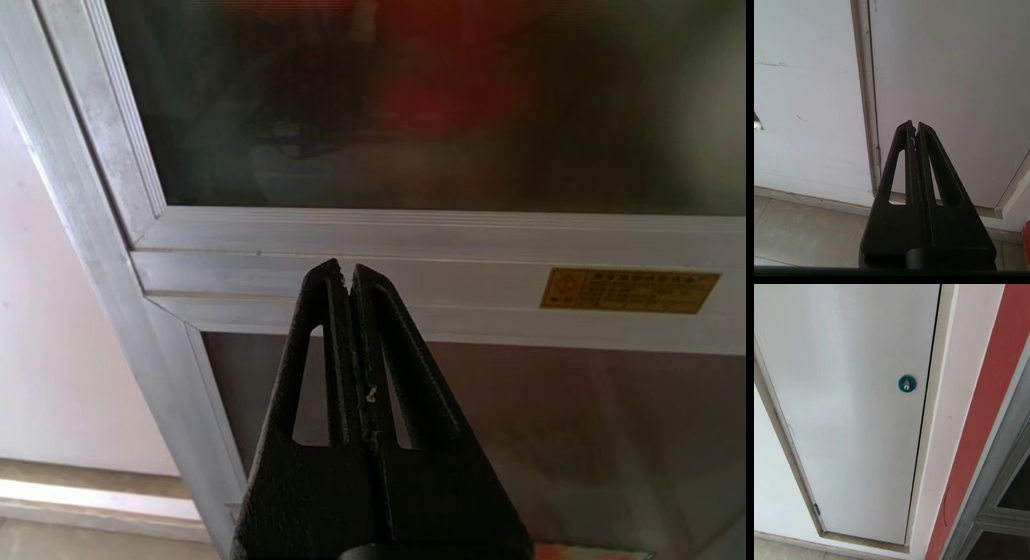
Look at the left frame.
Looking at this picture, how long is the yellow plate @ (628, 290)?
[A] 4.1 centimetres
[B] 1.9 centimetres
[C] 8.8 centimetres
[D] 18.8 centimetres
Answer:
[C]
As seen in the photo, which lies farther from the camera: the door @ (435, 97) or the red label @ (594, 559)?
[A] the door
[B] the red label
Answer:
[B]
